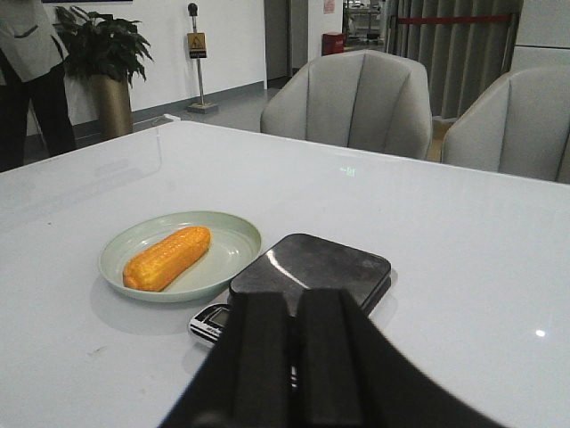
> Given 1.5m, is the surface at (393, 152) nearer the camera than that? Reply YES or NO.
YES
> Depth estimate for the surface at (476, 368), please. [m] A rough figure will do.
0.39m
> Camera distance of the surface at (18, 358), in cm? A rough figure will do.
42cm
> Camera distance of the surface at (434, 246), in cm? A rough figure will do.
58cm
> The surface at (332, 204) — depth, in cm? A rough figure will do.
71cm
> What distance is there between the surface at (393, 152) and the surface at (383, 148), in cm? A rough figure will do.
4cm
